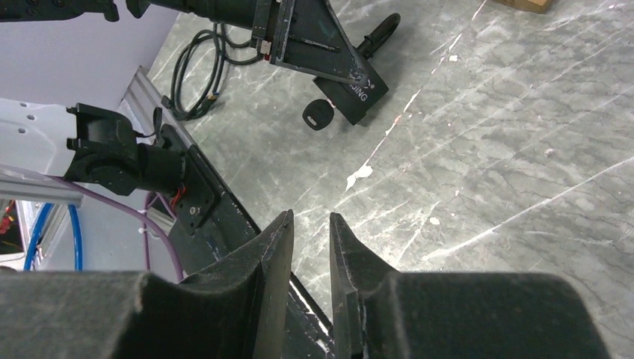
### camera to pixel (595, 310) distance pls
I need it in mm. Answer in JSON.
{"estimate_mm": 200}

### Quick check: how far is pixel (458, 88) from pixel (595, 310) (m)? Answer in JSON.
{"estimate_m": 0.183}

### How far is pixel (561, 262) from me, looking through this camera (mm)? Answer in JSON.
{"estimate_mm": 213}

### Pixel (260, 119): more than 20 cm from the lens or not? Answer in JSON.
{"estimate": true}

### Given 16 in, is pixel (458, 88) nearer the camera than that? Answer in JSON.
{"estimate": true}

